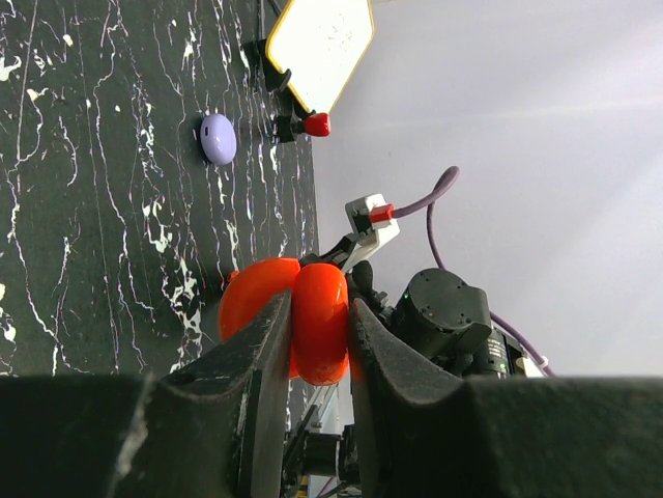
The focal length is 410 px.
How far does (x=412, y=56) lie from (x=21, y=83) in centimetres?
73.1

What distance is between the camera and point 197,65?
390 mm

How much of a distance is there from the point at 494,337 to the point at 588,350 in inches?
21.90

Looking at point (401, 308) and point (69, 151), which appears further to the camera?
point (401, 308)

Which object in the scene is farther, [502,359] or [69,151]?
[502,359]

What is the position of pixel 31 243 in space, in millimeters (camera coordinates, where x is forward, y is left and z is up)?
(212, 155, 5)

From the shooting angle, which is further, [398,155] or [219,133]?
[398,155]

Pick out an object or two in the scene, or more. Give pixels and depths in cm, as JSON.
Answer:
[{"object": "lavender round case", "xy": [219, 138], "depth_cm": 38.7}]

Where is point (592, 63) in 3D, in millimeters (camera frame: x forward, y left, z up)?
(723, -483, 339)

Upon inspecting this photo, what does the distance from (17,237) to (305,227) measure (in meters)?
0.553

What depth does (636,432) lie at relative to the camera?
0.031 meters

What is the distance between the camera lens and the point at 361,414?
95 mm

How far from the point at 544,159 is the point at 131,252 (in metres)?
0.747

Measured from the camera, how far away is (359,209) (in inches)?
13.81

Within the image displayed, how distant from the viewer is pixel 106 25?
272 mm

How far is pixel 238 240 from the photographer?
46.4 cm

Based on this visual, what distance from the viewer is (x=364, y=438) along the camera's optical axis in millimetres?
90

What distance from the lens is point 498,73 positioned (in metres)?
0.761
